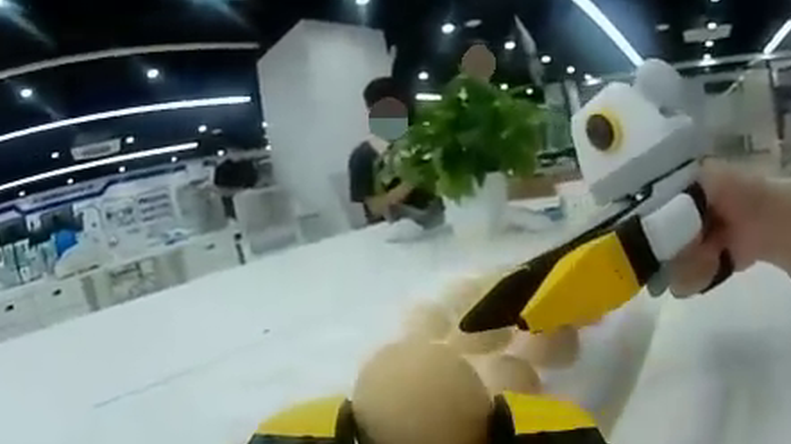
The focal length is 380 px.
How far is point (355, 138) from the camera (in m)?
3.478
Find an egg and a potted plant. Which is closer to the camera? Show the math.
Egg: at (423, 407), depth ≈ 9.4 cm
Potted plant: at (475, 138), depth ≈ 68.4 cm
Depths: 9.4 < 68.4
Closer to the camera: egg
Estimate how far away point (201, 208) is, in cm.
294.7
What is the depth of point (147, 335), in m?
0.471
